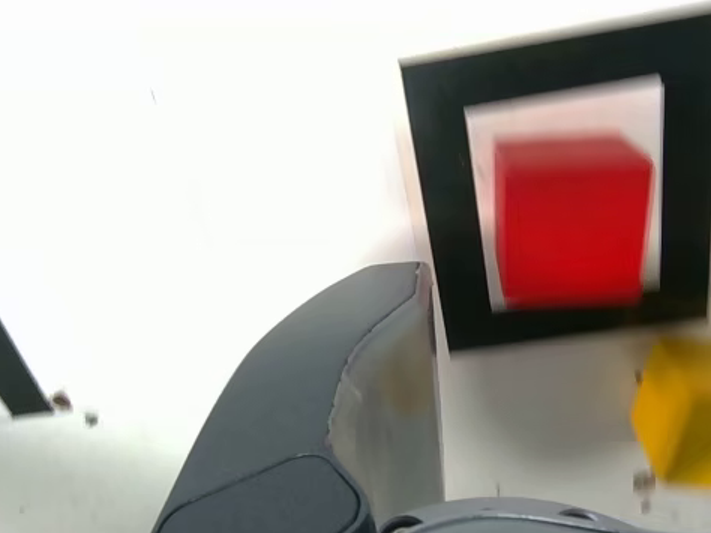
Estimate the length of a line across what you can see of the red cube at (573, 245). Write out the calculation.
Actual size ≈ 5.2 cm
Endpoints: (573, 138), (573, 305)
Apparent size = 305 − 138 = 167 px
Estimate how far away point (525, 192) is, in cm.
15.4
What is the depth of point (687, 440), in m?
0.199
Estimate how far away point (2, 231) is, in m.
0.208
